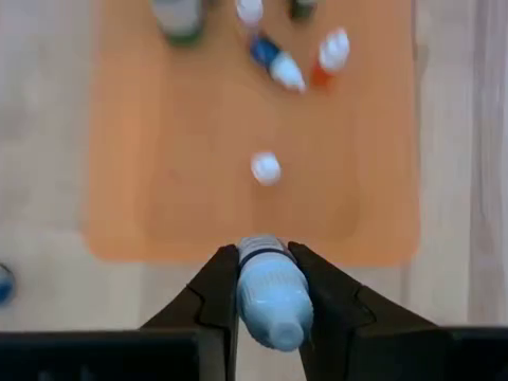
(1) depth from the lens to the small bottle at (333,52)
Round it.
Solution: Estimated at 22 cm.
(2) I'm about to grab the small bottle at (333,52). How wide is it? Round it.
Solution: It measures about 2 cm.
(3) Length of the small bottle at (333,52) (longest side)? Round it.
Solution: 4 cm.
